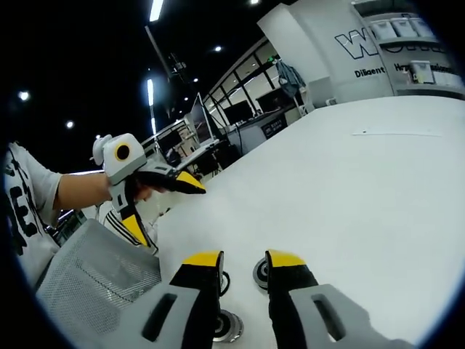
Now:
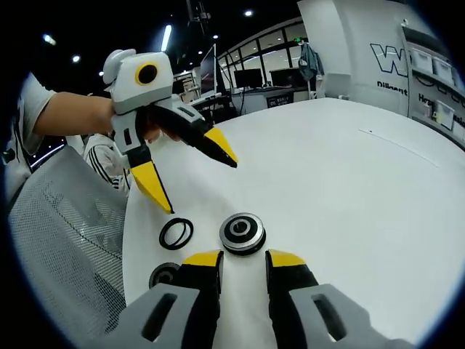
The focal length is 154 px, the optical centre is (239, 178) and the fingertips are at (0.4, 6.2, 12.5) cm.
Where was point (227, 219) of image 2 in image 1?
[256, 263]
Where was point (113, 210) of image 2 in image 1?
[145, 270]
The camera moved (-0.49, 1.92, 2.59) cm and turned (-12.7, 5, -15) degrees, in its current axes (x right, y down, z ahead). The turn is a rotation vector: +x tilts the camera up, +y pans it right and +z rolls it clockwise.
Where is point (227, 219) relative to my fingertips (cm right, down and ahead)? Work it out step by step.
Same point in image 1: (256, 263)
Lens distortion: too large to triangulate
Estimated depth ≈ 14.9 cm
Right of the camera = (x - centre x) × depth / focal length = (227 - 239) × 14.9 / 154 = -1.2 cm
Down from the camera = (y - centre y) × depth / focal length = (219 - 178) × 14.9 / 154 = 4.0 cm
Offset = (right, down, depth) - fingertips = (-1.2, 4.0, 14.9) - (0.4, 6.2, 12.5) = (-1.6, -2.2, 2.4) cm
Between the fingers? no
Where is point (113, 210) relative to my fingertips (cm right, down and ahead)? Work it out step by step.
Same point in image 1: (145, 270)
Lens distortion: too large to triangulate
Estimated depth ≈ 22.2 cm
Right of the camera ≈ -24.7 cm
Down from the camera ≈ 6.2 cm
Offset = (right, down, depth) - fingertips = (-24.7, 6.2, 22.2) - (0.4, 6.2, 12.5) = (-25.1, 0.0, 9.7) cm
Between the fingers? no
